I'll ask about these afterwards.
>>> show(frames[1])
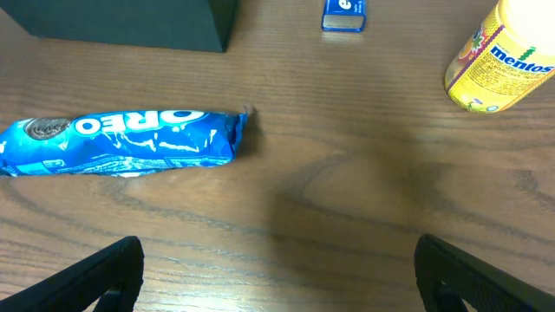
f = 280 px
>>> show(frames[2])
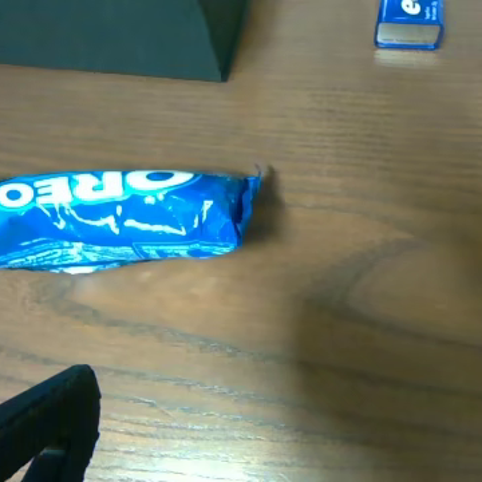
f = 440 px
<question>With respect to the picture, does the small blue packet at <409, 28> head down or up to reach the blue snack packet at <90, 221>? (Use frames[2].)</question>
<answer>down</answer>
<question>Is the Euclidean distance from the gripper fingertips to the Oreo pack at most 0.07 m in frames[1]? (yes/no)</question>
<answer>no</answer>
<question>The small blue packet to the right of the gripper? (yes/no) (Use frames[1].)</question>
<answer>yes</answer>
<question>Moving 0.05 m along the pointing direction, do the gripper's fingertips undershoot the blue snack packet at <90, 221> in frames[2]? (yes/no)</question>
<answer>yes</answer>
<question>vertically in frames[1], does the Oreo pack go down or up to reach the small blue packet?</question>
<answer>up</answer>
